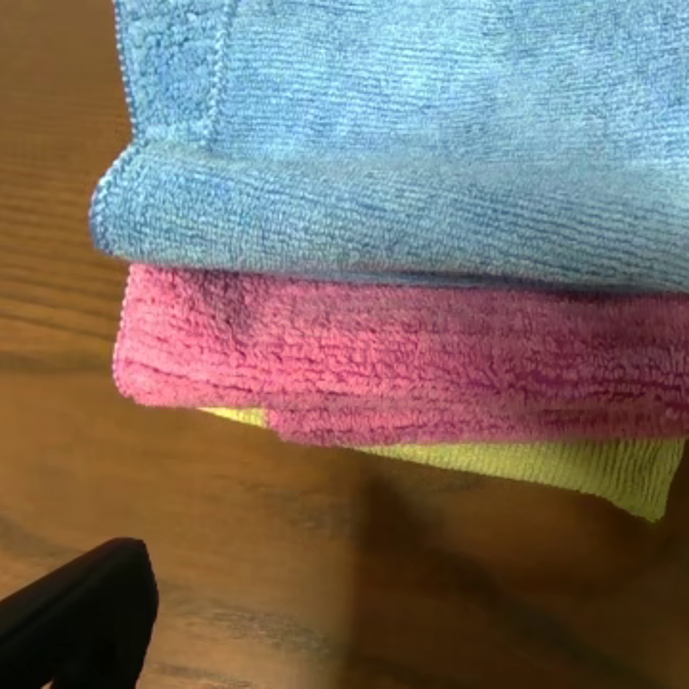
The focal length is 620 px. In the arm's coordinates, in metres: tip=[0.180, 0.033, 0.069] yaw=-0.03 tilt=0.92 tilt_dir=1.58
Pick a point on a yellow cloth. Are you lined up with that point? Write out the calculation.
Yellow cloth: at (619, 469)
Where the gripper would land if lowered vertically: (436, 605)
Error right in the picture: about 0.048 m
Error up in the picture: about 0.031 m
Picture right, in the arm's axes = (cos(yaw), sin(yaw)) = (cos(-0.03), sin(-0.03)) = (1.000, -0.030)
Picture up, in the arm's axes = (-sin(yaw), cos(yaw)) = (0.030, 1.000)
Move = error right * picture right + error up * picture up = 0.048 * (1.000, -0.030) + 0.031 * (0.030, 1.000) = (0.049, 0.030) m
New position = tip + move = (0.180, 0.033) + (0.049, 0.030) = (0.229, 0.063) m
Distance to move = sqrt(0.049^2 + 0.030^2) = 0.057 m
Lined up (within 0.02 m)? 0.057 >= 0.02, so no
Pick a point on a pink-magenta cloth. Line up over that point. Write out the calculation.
Pink-magenta cloth: at (376, 364)
Where the gripper would land if lowered vertically: (436, 605)
Error right in the picture: about -0.012 m
Error up in the picture: about 0.048 m
Picture right, in the arm's axes = (cos(yaw), sin(yaw)) = (cos(-0.03), sin(-0.03)) = (1.000, -0.030)
Picture up, in the arm's axes = (-sin(yaw), cos(yaw)) = (0.030, 1.000)
Move = error right * picture right + error up * picture up = -0.012 * (1.000, -0.030) + 0.048 * (0.030, 1.000) = (-0.011, 0.048) m
New position = tip + move = (0.180, 0.033) + (-0.011, 0.048) = (0.169, 0.081) m
Distance to move = sqrt((-0.011)^2 + 0.048^2) = 0.049 m
Lined up before the move (within 0.02 m)? 0.049 >= 0.02, so no
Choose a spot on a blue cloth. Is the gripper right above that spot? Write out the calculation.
Blue cloth: at (525, 142)
Where the gripper would land if lowered vertically: (436, 605)
Error right in the picture: about 0.022 m
Error up in the picture: about 0.091 m
Picture right, in the arm's axes = (cos(yaw), sin(yaw)) = (cos(-0.03), sin(-0.03)) = (1.000, -0.030)
Picture up, in the arm's axes = (-sin(yaw), cos(yaw)) = (0.030, 1.000)
Move = error right * picture right + error up * picture up = 0.022 * (1.000, -0.030) + 0.091 * (0.030, 1.000) = (0.025, 0.090) m
New position = tip + move = (0.180, 0.033) + (0.025, 0.090) = (0.205, 0.123) m
Distance to move = sqrt(0.025^2 + 0.090^2) = 0.093 m
Lined up (within 0.02 m)? 0.093 >= 0.02, so no
